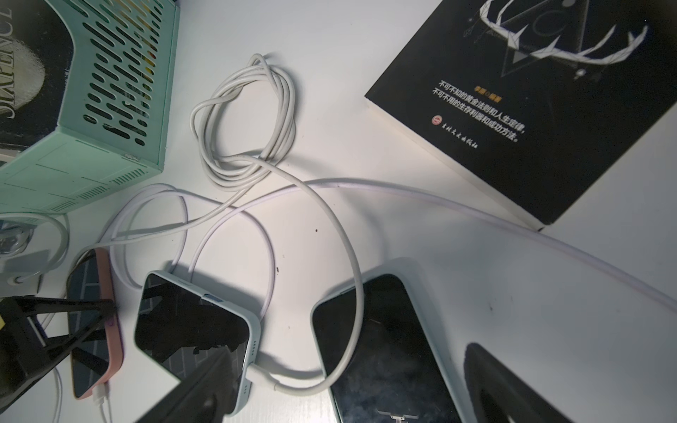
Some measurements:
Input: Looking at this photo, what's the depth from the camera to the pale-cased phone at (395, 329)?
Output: 14.6 centimetres.
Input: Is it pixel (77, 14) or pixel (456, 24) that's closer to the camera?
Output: Pixel (456, 24).
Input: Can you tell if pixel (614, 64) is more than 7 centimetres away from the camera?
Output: Yes.
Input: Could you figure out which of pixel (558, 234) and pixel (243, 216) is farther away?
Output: Pixel (243, 216).
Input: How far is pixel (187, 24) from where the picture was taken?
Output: 35.2 centimetres.
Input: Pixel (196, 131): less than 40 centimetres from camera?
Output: Yes.
